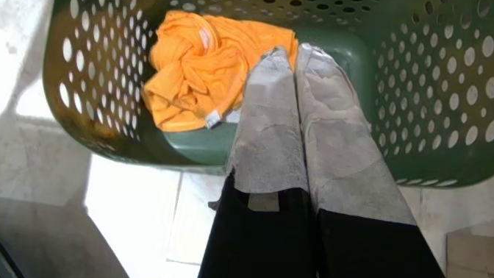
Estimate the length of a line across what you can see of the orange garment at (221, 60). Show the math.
Physical span ~ 14.7 cm
Edges: (212, 124), (227, 19)
Apparent span = sqrt((227 - 212)**2 + (124 - 19)**2) = 106 px
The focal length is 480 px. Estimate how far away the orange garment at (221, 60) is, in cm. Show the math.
Distance = focal length * physical span / apparent span = 480 * 14.7 / 106 = 66.6 cm
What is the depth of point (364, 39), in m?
0.663
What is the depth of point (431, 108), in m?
0.515
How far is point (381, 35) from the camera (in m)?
0.631
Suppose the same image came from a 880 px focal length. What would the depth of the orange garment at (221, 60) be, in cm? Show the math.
Distance = focal length * physical span / apparent span = 880 * 14.7 / 106 = 122.0 cm
